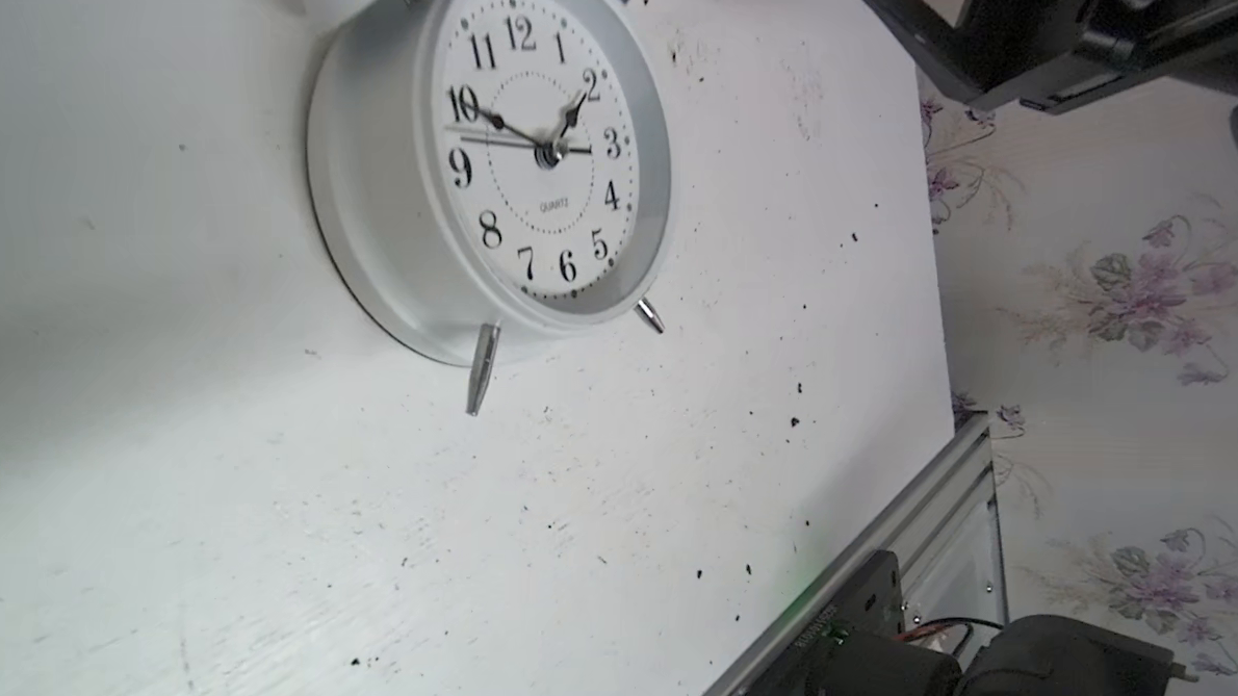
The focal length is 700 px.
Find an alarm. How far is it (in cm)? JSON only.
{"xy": [486, 105], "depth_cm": 19.9}
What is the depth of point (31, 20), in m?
0.165
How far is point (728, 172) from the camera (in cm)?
35.0
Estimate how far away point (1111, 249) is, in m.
0.514
